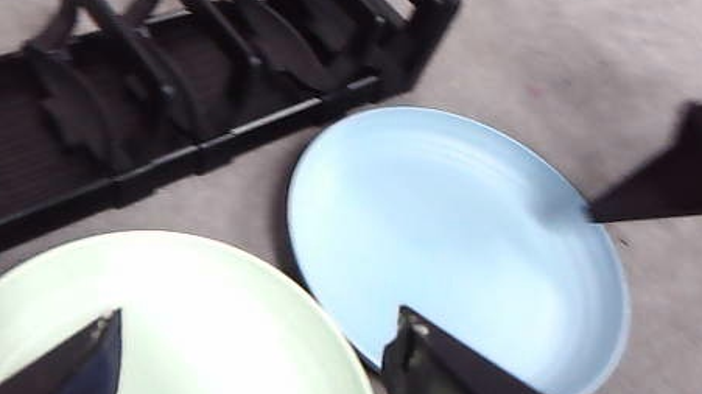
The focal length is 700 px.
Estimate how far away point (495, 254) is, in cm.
42.8
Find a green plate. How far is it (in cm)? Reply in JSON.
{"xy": [218, 390], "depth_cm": 33.6}
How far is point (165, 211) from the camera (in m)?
0.395
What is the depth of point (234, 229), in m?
0.398
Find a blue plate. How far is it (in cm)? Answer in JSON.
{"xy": [458, 243], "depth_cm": 42.6}
